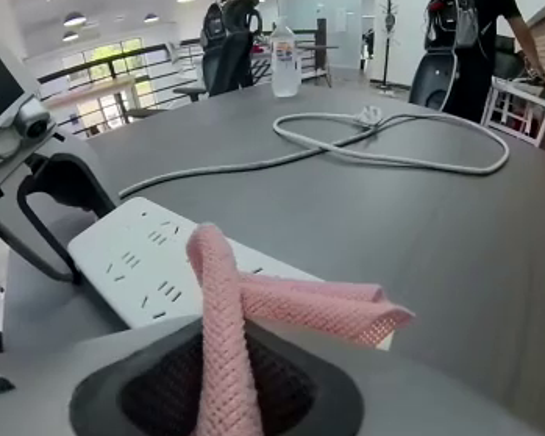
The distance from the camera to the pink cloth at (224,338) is 3 in.
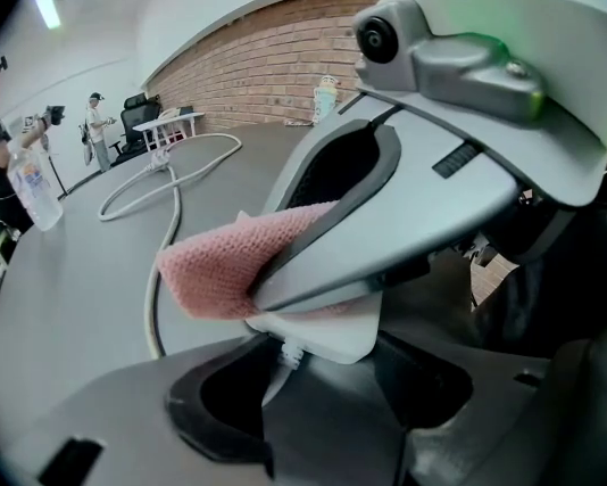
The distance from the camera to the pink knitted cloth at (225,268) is 3 in.
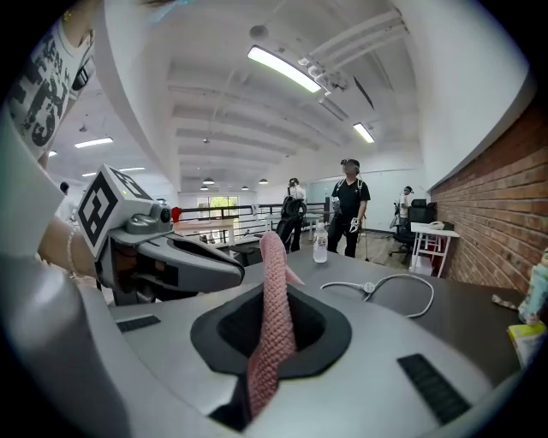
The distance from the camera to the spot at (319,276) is 20 in.
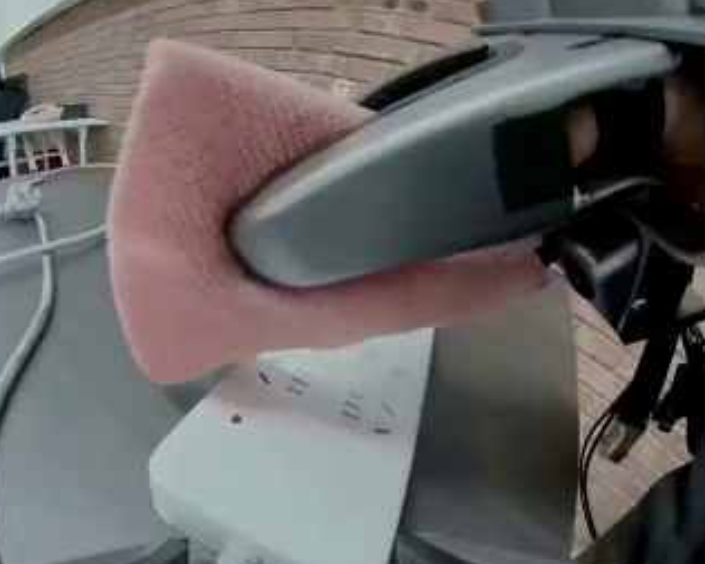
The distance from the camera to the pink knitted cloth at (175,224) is 4 in.
